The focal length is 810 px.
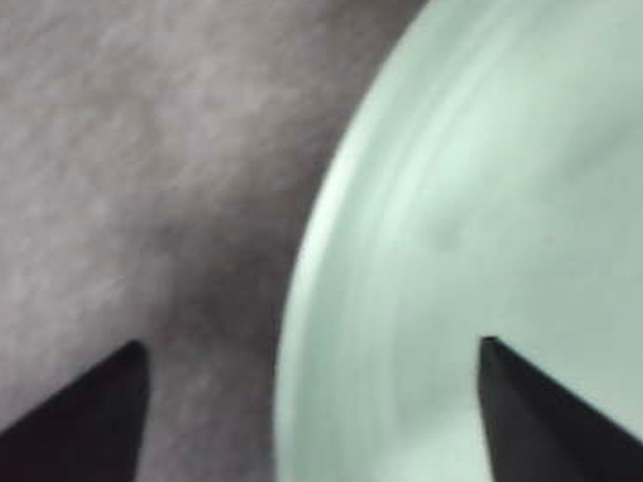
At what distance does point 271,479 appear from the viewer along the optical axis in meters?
0.154

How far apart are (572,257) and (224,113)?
6.6 centimetres

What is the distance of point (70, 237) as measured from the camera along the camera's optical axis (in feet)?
0.444

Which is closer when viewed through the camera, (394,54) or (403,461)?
(394,54)

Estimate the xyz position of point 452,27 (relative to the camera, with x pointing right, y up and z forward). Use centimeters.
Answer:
(1.8, 2.9, 10.9)

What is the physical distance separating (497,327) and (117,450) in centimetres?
7.1

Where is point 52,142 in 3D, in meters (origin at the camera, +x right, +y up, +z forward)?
(-0.044, 0.016, 0.130)

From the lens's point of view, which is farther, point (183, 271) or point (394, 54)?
point (183, 271)

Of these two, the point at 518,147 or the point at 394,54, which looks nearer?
the point at 394,54

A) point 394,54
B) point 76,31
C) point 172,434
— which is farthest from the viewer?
point 172,434

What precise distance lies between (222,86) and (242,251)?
0.029 m

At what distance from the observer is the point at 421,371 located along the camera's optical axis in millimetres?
150

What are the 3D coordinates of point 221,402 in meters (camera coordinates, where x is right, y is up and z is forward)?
(-0.018, -0.029, 0.148)

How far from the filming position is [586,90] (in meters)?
0.134

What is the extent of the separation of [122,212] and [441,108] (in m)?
0.055

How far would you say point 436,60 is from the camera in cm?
11.1

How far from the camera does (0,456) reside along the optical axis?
3.57 inches

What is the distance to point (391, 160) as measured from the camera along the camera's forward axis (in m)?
0.121

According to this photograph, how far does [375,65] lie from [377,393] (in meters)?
0.059

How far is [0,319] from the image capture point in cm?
13.8

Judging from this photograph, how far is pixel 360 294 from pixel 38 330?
0.055m

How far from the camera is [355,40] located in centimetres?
13.1

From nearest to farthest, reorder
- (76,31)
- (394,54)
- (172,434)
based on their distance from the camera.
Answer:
1. (394,54)
2. (76,31)
3. (172,434)
